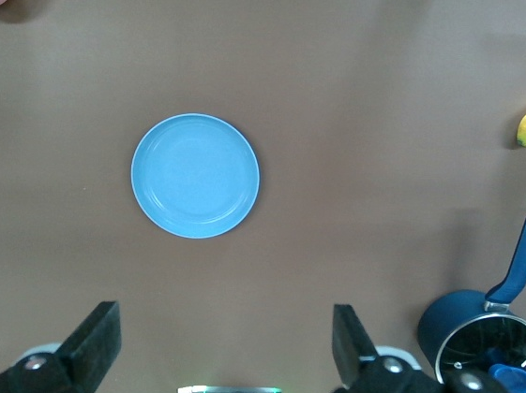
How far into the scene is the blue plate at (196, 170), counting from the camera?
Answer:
About 585 mm
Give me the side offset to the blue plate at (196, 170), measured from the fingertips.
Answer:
Left: 77 mm
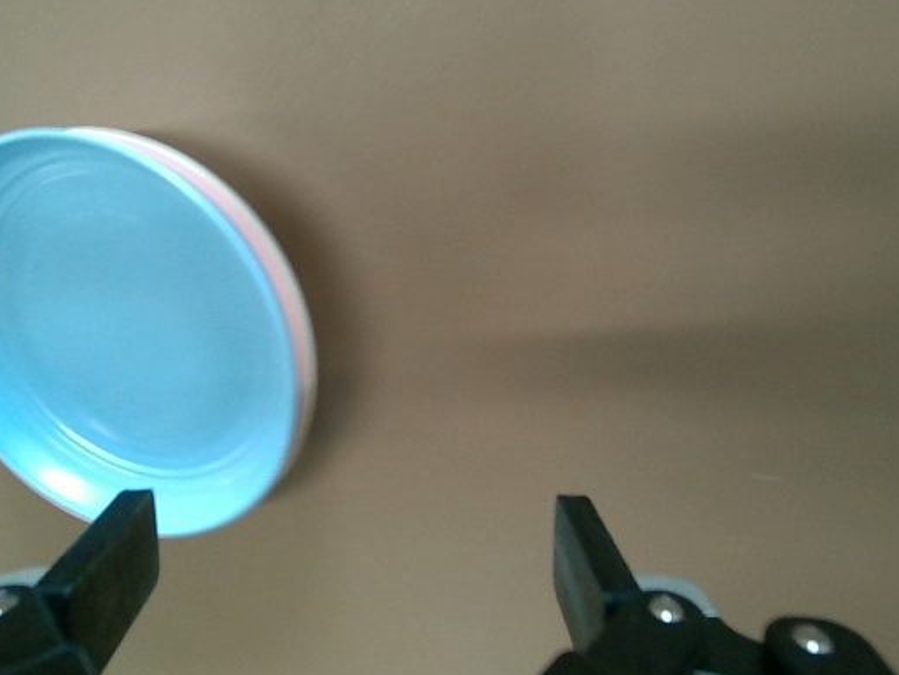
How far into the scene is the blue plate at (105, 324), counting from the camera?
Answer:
About 322 mm
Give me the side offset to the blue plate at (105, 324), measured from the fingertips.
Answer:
Left: 132 mm
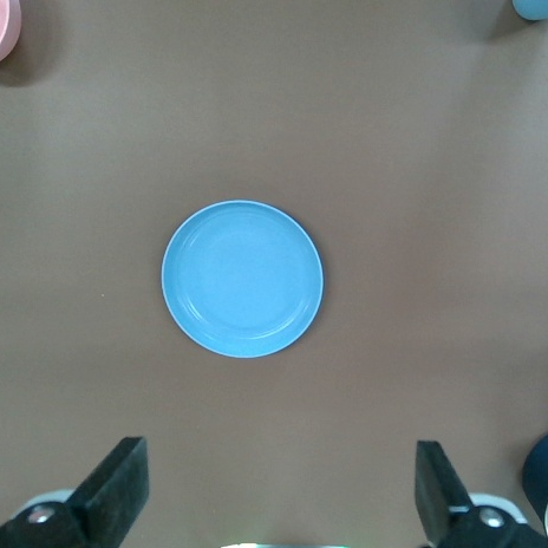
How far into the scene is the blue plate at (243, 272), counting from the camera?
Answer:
About 585 mm
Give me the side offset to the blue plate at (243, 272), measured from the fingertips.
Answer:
Left: 77 mm
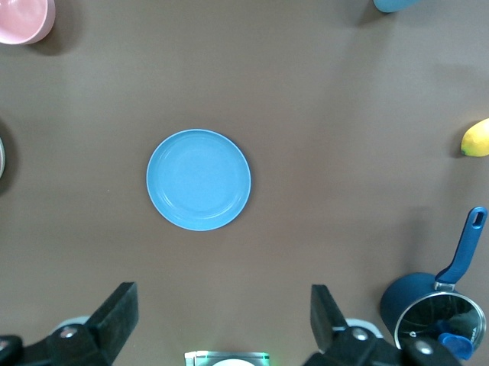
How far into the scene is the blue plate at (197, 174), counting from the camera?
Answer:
About 584 mm
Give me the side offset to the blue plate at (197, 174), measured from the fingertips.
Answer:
Left: 82 mm
